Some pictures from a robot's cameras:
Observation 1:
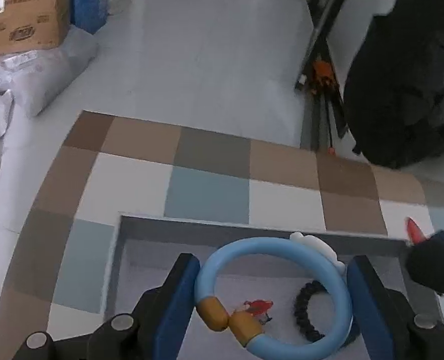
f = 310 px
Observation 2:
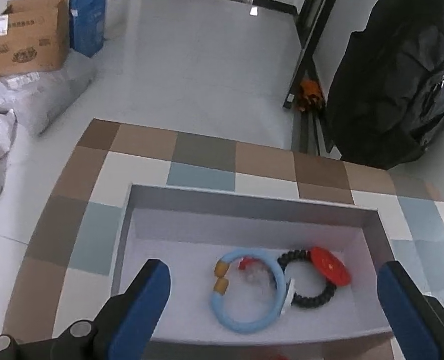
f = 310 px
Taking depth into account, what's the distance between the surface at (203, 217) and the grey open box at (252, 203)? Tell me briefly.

Estimated: 0.037 meters.

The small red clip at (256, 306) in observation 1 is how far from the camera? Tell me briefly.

Roughly 0.168 meters from the viewpoint.

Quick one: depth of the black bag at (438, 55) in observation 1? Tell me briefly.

Looks like 0.325 meters.

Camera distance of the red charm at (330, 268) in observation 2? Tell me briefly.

Somewhere near 0.220 meters.

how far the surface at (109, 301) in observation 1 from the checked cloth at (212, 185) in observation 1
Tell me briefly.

0.136 meters

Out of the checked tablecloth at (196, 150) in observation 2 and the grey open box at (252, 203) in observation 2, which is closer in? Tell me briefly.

It looks like the grey open box is nearer.

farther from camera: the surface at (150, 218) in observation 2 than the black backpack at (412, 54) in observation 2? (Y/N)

N

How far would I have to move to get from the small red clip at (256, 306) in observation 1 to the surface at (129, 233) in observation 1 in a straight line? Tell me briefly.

Roughly 0.083 meters in a straight line.

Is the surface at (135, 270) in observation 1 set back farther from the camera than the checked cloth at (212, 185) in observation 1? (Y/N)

N

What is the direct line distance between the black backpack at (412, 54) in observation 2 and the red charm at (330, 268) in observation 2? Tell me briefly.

About 0.366 meters apart.

